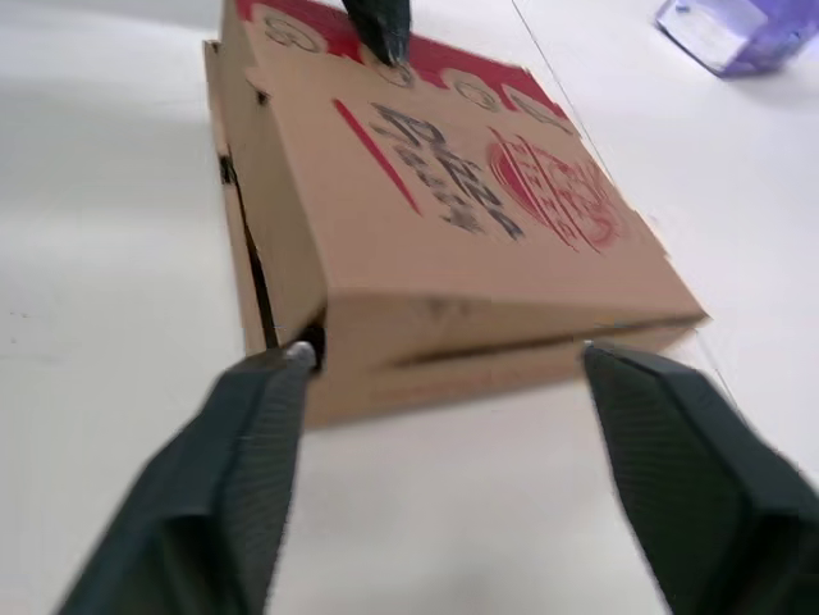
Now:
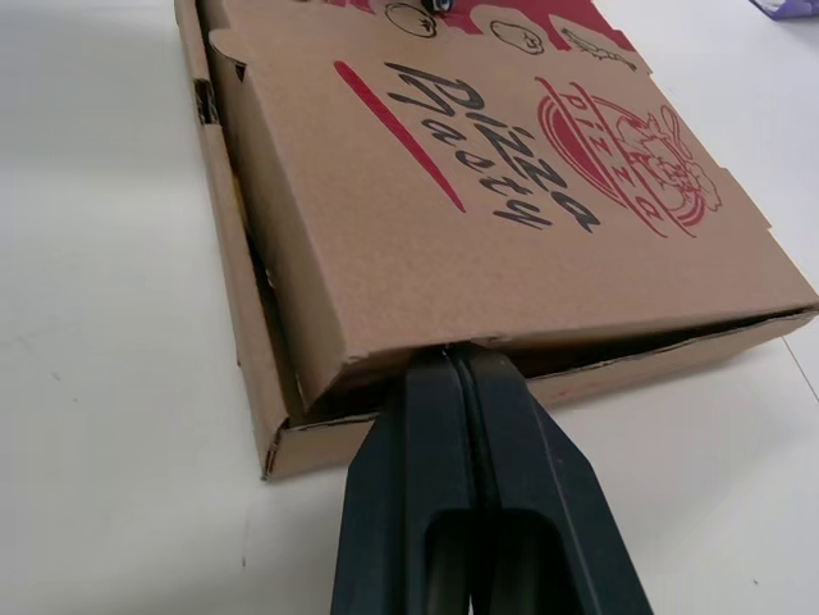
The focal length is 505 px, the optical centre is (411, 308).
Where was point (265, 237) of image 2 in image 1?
[261, 260]
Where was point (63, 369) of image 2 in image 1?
[115, 364]
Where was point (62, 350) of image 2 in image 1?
[114, 350]
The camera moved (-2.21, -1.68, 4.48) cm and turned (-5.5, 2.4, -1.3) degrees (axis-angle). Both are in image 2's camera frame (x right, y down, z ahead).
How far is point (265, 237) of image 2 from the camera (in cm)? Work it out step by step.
Same point in image 1: (261, 260)
Lens distortion: small
With the camera's turn undone = (261, 260) rotated by (5.5, -2.4, 1.3) degrees = (237, 206)
Disparity in y = 206 - 237 = -31 px
Pixels from centre = 206 - 308 = -102 px
Depth = (focal length * move down - pixels from centre * move ahead) / disparity = (505 * (-1.68) - (-102) * 4.48) / (-31) = (-848.4 - (-456.96)) / (-31) = -391.44 / (-31) = 12.6 cm
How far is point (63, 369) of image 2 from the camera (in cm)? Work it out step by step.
Same point in image 1: (115, 364)
Lens distortion: small
With the camera's turn undone = (115, 364) rotated by (5.5, -2.4, 1.3) degrees = (87, 309)
Disparity in y = 309 - 369 = -60 px
Pixels from centre = 309 - 308 = 1 px
Depth = (focal length * move down - pixels from centre * move ahead) / disparity = (505 * (-1.68) - 1 * 4.48) / (-60) = (-848.4 - 4.48) / (-60) = -852.88 / (-60) = 14.2 cm
